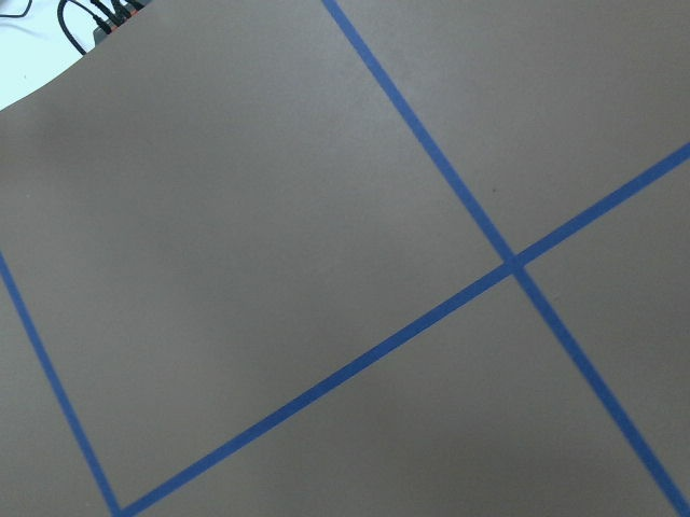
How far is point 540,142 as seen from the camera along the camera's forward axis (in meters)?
0.394

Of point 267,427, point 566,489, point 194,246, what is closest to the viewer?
point 566,489

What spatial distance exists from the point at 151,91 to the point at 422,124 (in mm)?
261

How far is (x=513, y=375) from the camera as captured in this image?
37.7cm

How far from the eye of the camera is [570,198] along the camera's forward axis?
0.384 m

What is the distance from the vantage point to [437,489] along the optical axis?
378 millimetres

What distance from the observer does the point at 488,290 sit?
1.275 feet

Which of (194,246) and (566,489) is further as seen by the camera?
(194,246)

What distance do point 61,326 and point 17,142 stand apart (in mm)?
196

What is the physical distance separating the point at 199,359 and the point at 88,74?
304 mm

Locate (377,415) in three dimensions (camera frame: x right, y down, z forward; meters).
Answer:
(0.025, 0.126, 0.395)

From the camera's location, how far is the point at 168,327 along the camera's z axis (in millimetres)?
442

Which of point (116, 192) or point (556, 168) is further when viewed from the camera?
point (116, 192)

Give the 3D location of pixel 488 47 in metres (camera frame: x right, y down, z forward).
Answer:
(0.118, -0.173, 0.412)

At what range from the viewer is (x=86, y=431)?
1.463 feet

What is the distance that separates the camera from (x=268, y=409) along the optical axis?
1.357 feet

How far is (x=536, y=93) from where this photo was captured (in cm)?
39.9

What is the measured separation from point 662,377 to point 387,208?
0.238 meters

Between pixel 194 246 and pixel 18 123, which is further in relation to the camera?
pixel 18 123

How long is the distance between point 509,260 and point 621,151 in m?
0.118

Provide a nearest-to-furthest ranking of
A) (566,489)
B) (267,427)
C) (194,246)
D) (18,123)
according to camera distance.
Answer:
(566,489) < (267,427) < (194,246) < (18,123)

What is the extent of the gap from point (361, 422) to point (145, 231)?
0.850ft

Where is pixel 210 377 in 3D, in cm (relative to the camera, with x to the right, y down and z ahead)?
(-11.6, 10.4, 42.8)
